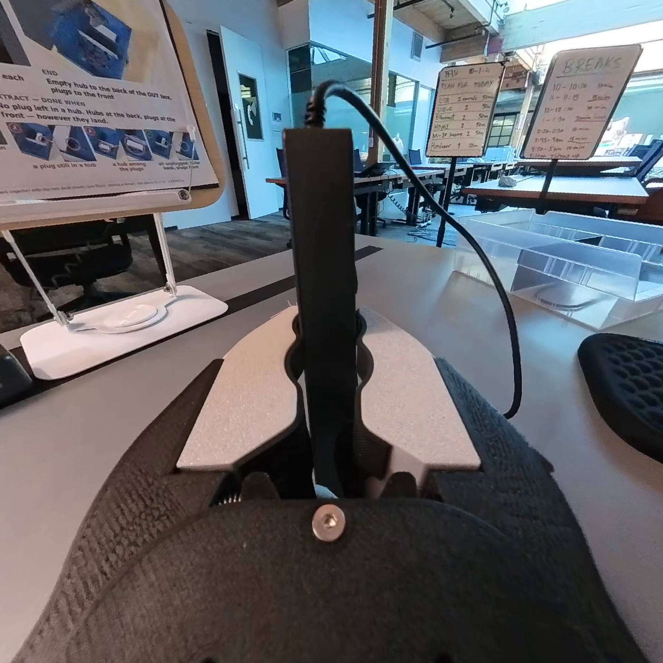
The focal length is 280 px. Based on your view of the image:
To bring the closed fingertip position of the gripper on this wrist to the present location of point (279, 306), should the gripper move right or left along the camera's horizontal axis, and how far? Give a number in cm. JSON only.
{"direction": "left", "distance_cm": 8.1}

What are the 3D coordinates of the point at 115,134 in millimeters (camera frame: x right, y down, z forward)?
(-238, -217, 307)

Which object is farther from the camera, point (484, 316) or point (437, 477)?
point (484, 316)

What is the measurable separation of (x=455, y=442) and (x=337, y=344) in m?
0.05

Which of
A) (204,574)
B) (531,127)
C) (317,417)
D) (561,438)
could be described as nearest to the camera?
(204,574)

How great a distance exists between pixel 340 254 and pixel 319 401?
59 mm

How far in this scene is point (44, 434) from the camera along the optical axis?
236mm

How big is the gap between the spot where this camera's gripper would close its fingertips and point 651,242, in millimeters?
593

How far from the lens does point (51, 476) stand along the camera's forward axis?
8.07 inches

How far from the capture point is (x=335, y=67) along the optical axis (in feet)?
15.58

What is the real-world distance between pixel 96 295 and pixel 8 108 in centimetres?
182.1

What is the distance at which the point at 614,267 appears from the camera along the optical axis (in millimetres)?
327

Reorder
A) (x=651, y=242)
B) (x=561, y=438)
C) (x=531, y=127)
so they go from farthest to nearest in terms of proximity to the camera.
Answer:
1. (x=531, y=127)
2. (x=651, y=242)
3. (x=561, y=438)

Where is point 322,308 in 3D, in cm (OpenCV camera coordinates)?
(-0.3, -0.8, 9.9)

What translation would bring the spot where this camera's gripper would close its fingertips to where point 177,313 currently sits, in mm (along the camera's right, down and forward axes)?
(-230, -18, 272)

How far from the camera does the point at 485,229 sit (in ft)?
1.52

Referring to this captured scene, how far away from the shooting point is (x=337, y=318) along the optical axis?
0.10 meters

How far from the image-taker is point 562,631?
3.8 cm

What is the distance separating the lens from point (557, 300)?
0.40 m

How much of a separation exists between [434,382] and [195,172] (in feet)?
1.38

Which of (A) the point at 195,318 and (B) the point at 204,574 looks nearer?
(B) the point at 204,574

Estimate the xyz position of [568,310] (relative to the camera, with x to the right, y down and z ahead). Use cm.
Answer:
(33.3, -2.9, 39.0)

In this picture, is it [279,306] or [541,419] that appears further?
[279,306]

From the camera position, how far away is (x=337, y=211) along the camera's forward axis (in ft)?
0.28

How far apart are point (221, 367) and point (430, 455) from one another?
0.218ft

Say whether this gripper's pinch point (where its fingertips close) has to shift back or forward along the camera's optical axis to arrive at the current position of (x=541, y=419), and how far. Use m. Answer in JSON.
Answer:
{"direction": "forward", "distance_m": 0.099}

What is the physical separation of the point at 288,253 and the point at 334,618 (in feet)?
2.27
